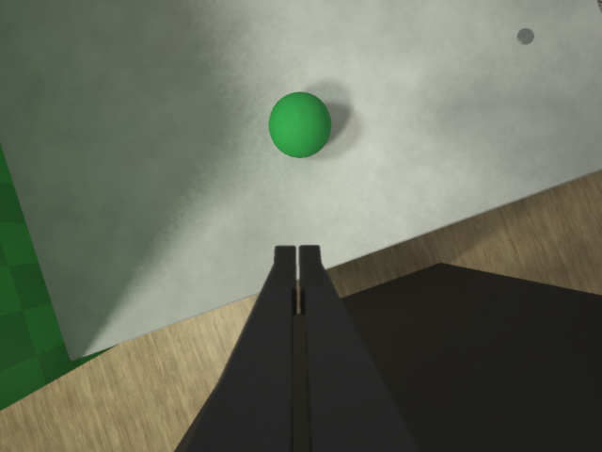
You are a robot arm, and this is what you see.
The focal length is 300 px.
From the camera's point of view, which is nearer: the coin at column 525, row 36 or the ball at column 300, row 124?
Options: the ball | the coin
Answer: the ball
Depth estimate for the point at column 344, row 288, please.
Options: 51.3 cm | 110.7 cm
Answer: 110.7 cm
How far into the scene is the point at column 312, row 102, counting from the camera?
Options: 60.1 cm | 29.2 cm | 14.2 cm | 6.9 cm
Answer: 29.2 cm
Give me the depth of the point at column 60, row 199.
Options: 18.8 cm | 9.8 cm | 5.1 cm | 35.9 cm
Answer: 35.9 cm
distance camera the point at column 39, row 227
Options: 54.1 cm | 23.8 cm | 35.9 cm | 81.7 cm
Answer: 35.9 cm
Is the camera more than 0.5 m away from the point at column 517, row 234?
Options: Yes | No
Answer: Yes
